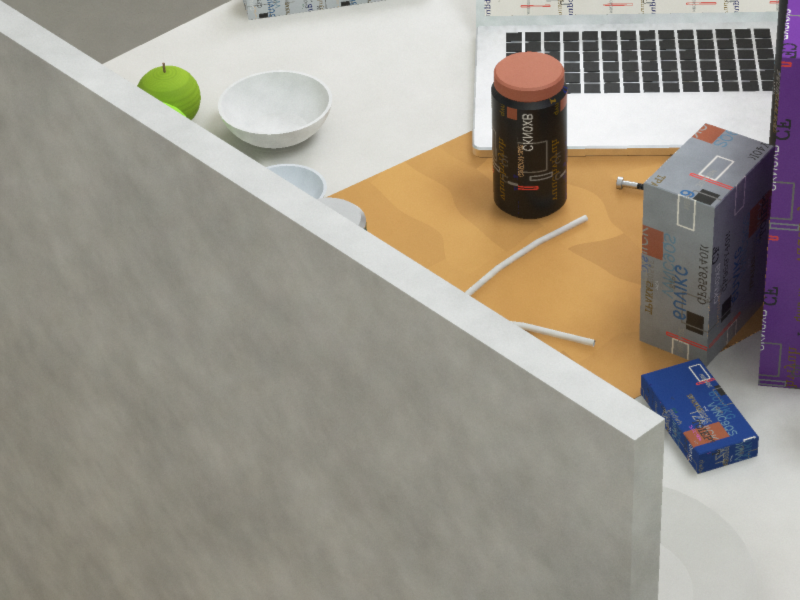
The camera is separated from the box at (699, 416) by 177 centimeters.
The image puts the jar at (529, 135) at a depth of 195 centimeters.
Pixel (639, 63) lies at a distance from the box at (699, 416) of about 53 centimeters.
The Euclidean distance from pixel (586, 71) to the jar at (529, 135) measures 25 centimeters.
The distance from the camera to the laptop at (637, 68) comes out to 218 centimeters.
